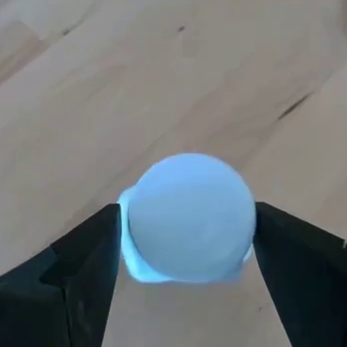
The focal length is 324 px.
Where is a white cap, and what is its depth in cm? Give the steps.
Location: (189, 217)
Edge pixels: (186, 154), (186, 282)
Apparent span = 282 − 154 = 128 px
True span ≈ 3.7 cm
Depth = focal length × true span / apparent span = 324 × 3.7 / 128 = 9.4 cm
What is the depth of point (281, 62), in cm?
21.0
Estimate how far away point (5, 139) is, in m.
0.189
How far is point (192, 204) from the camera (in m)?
0.094
